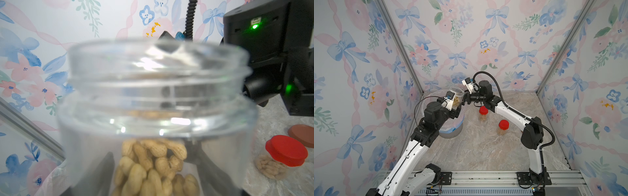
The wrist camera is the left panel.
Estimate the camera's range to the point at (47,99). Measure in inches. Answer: The camera is 17.6 inches from the point at (47,99).
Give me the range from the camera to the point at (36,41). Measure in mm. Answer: The camera is 359 millimeters from the point at (36,41).
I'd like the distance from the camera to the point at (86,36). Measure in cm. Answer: Depth: 40.2 centimeters.
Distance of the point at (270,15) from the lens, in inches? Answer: Maybe 4.0 inches.
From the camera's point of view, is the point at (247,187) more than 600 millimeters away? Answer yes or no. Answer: No.
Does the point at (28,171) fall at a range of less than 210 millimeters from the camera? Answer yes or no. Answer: No.
